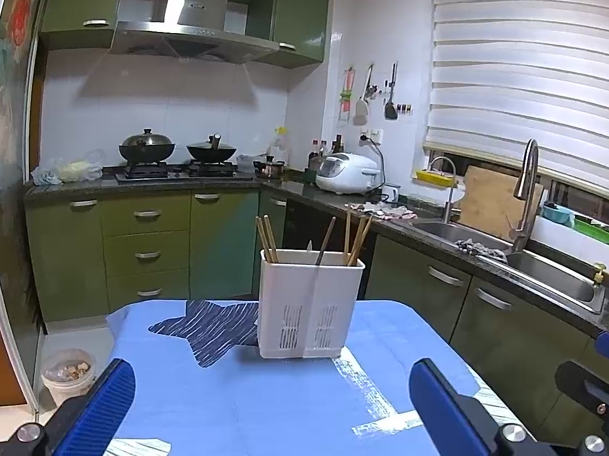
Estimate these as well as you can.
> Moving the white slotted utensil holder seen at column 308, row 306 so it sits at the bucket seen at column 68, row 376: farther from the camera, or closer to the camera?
Farther.
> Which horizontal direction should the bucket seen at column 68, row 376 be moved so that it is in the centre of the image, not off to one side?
Right.
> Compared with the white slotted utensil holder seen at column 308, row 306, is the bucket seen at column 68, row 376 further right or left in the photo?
Left.
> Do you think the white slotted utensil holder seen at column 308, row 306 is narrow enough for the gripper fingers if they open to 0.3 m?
Yes.
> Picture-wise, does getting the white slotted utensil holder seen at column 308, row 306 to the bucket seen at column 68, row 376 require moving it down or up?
Down.
